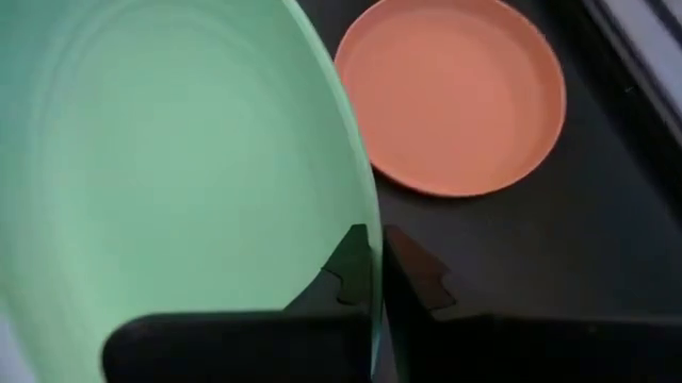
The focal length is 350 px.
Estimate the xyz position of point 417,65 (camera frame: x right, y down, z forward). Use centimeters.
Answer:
(6.7, -11.1, 30.0)

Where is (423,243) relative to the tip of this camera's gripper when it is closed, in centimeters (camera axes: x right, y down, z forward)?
(5.3, 2.1, 15.8)

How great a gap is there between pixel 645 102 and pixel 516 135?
0.121 m

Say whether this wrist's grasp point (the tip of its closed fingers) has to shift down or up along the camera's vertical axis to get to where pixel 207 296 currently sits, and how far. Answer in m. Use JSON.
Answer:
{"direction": "down", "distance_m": 0.026}

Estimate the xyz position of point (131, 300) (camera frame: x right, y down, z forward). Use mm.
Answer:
(-97, 50, 158)

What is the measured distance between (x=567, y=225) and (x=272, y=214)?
0.253m

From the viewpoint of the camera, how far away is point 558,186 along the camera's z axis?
0.281 m

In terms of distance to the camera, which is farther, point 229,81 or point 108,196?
point 108,196

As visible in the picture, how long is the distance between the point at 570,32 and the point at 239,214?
0.352 m

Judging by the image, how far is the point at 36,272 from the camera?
15.9 centimetres

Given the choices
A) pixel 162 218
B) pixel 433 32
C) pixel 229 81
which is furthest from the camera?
pixel 433 32

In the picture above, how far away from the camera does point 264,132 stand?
0.122 m

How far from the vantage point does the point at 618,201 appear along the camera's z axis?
0.280 m

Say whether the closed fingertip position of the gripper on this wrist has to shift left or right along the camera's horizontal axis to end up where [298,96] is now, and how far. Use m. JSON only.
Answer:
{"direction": "left", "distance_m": 0.024}

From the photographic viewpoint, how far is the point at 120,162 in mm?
148

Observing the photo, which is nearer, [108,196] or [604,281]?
[108,196]

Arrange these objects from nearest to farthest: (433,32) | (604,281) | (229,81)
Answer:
(229,81) → (604,281) → (433,32)

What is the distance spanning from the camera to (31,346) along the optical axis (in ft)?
0.520

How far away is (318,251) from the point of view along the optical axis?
0.121 m

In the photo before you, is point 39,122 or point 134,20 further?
point 39,122

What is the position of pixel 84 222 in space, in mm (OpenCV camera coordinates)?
(-119, 14, 159)

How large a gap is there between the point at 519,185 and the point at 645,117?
0.431ft

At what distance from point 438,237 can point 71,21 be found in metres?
0.247

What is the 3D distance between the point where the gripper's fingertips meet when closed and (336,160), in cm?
3.1

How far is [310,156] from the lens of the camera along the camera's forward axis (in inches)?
4.56

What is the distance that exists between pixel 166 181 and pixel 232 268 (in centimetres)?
4.6

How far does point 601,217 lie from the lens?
276 millimetres
